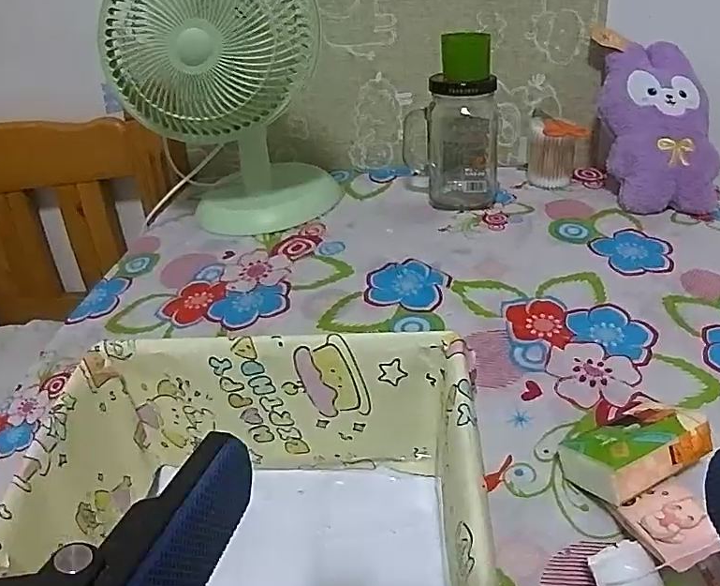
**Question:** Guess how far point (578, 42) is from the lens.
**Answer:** approximately 630 millimetres

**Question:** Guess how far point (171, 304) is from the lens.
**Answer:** approximately 511 millimetres

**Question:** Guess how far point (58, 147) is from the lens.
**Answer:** approximately 756 millimetres

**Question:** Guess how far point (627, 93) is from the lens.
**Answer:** approximately 574 millimetres

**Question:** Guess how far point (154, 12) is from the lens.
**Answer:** approximately 457 millimetres

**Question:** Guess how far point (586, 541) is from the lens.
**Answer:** approximately 264 millimetres

